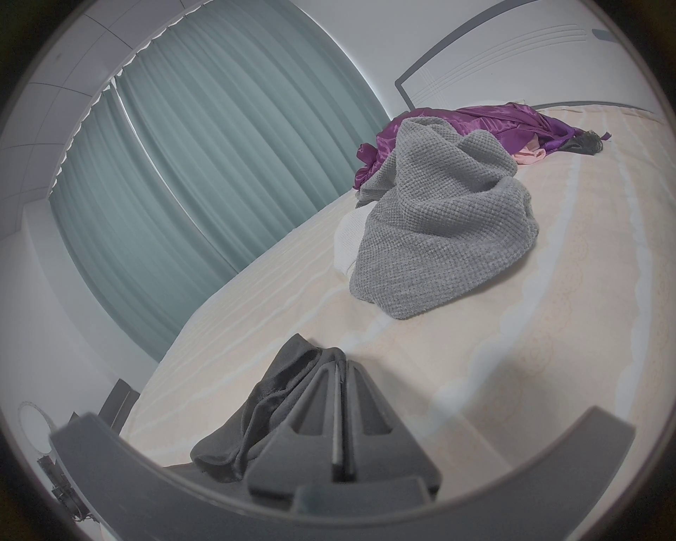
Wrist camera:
**Question:** Camera distance of point [258, 281], in inches?
**Answer:** Roughly 19.5 inches from the viewpoint.

**Question:** From where this photo was taken, how far away is point [283, 235], in inches?
**Answer:** Maybe 51.1 inches.

**Question:** Camera-wise, point [241, 357] or point [426, 347], which is closer?
**Answer:** I'd say point [426, 347].

**Question:** How long would a straight line from point [471, 278] to point [307, 114] be, in inches?
**Answer:** I'd say 58.2 inches.

**Question:** Guess how far point [471, 278] is from the lens. (in inches)
**Answer:** It's about 3.8 inches away.

**Question:** How long would a straight line from point [283, 235] to point [269, 225] be, in inches?
**Answer:** Close to 5.0 inches.

